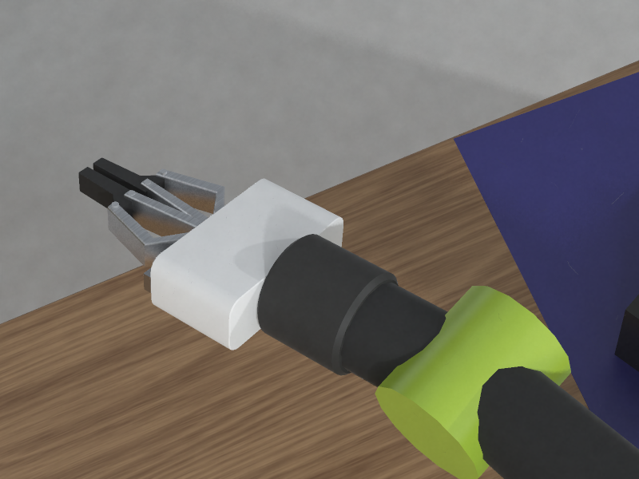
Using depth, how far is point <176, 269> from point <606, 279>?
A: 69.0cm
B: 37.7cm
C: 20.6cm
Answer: B
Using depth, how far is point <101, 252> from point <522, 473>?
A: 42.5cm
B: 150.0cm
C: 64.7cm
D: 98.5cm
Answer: B
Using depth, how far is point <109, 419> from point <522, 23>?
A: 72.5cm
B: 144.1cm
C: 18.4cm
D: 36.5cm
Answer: B
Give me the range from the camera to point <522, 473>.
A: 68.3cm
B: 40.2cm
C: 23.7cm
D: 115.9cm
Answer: A
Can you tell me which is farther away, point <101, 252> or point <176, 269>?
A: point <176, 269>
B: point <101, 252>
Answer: B
